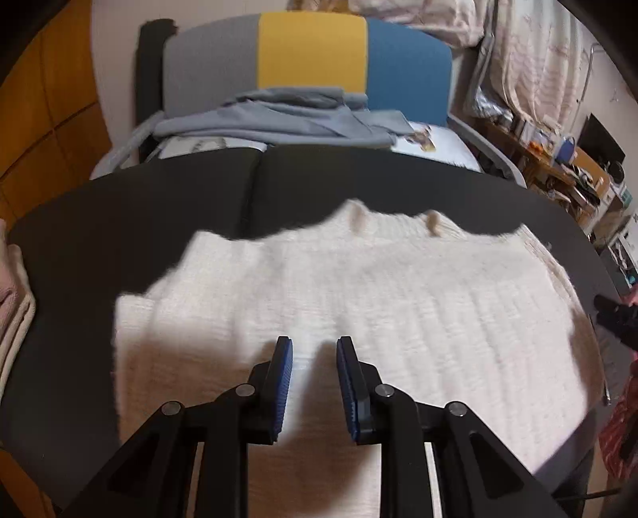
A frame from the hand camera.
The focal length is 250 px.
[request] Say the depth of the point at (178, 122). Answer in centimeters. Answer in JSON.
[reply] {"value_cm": 58.5}
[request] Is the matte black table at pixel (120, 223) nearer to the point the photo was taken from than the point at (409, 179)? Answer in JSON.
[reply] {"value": true}
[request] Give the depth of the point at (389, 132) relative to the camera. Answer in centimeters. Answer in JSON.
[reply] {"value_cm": 60.2}
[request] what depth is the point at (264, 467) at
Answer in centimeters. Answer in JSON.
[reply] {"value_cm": 8.7}
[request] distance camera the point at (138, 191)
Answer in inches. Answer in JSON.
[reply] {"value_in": 11.2}
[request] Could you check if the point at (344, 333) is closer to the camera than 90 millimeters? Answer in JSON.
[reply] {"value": false}
